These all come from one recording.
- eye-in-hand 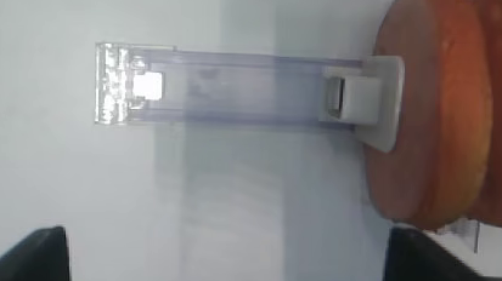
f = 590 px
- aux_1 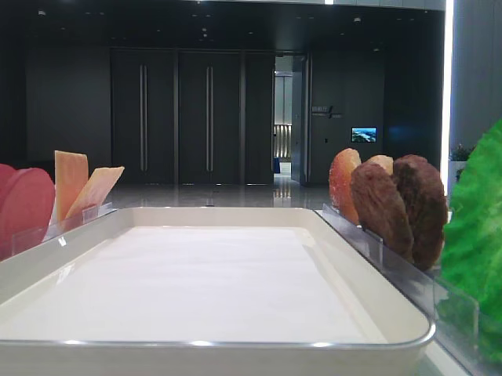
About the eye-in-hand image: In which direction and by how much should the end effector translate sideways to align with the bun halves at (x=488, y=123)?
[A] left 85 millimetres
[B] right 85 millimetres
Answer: B
